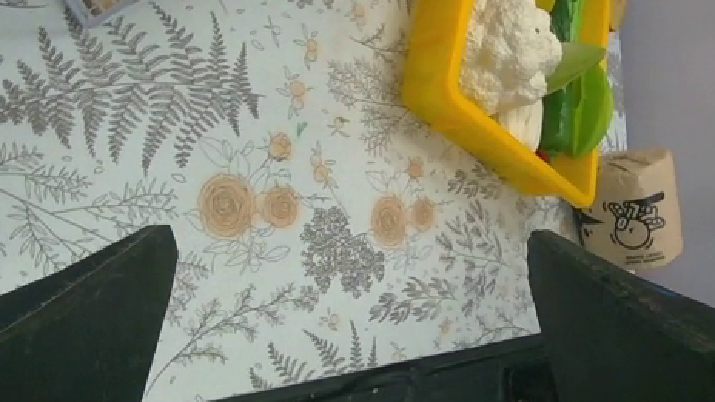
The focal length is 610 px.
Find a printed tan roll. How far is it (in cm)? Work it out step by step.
Pixel: (632, 225)
Endpoints: (580, 215), (678, 206)
Size in the image = sqrt((678 - 580)^2 + (215 - 206)^2) = 98 px
Physical size ≈ 10.0 cm
Depth = focal length * physical size / size in the image = 610 * 10.0 / 98 = 62.2 cm
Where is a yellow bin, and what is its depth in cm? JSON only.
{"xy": [430, 93], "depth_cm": 45.5}
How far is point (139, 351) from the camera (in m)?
0.126
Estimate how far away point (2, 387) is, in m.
0.077
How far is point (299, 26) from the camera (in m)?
0.423
